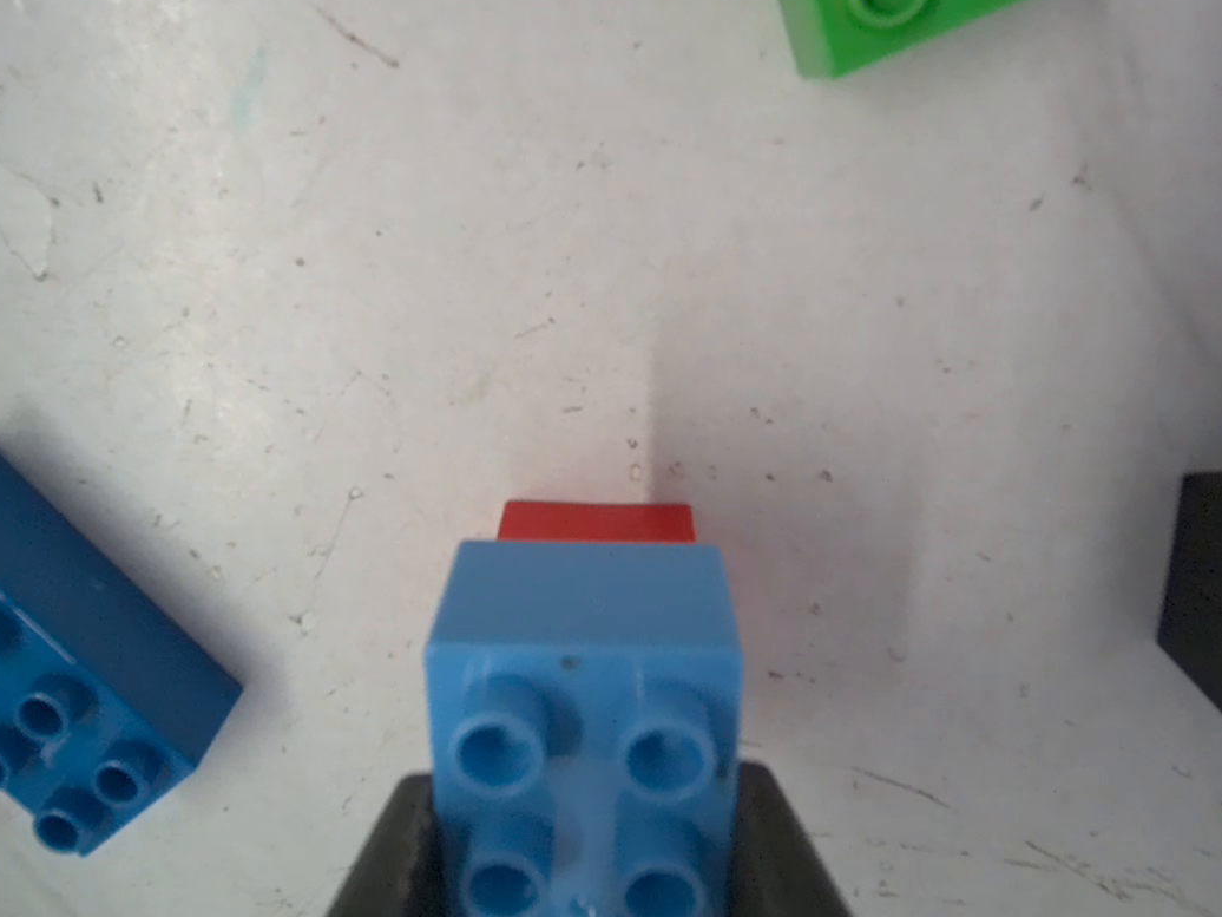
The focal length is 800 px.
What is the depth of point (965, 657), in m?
0.142
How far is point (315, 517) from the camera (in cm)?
14.0
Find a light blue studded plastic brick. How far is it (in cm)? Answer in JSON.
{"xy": [584, 670], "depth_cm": 7.2}
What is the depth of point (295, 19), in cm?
11.5
